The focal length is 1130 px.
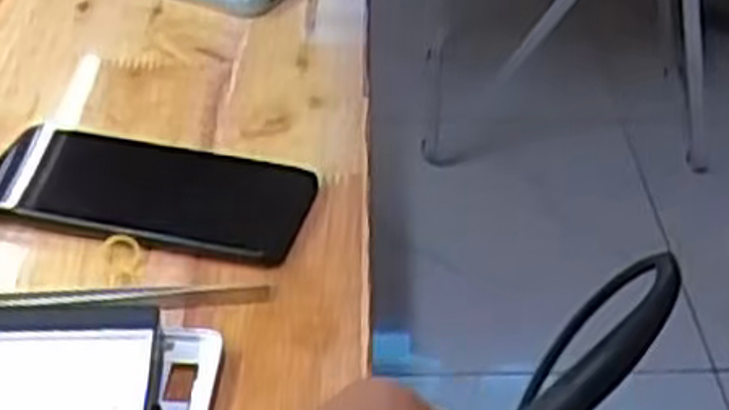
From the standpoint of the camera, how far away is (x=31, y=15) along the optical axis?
62.7cm

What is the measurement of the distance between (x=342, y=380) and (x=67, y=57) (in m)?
0.271

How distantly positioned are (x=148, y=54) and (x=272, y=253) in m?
0.181

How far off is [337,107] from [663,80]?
1084 millimetres

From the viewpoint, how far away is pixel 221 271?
465 millimetres

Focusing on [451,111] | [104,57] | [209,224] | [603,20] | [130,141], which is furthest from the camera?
[451,111]

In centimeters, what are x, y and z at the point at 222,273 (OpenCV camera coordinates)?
(-5.8, 2.8, 46.5)

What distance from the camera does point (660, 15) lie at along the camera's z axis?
1.495 metres

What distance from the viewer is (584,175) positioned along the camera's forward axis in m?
1.588

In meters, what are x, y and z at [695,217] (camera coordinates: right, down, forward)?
(0.481, 0.019, 1.625)

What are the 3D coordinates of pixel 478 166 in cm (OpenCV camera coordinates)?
(15.8, -5.4, 155.7)

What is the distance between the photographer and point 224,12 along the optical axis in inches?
24.98

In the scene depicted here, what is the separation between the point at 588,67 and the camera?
1.523 m

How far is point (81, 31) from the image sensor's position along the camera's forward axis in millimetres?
621

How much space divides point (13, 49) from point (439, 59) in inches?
51.85

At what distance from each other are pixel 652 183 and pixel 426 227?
333 millimetres

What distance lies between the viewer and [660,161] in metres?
1.603

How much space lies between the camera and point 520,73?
1.529 metres

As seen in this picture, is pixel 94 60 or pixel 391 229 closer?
pixel 94 60

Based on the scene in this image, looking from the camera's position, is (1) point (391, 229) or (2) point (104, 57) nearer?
(2) point (104, 57)

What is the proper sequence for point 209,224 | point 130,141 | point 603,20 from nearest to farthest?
point 209,224 → point 130,141 → point 603,20

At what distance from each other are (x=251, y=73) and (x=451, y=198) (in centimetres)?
101.5
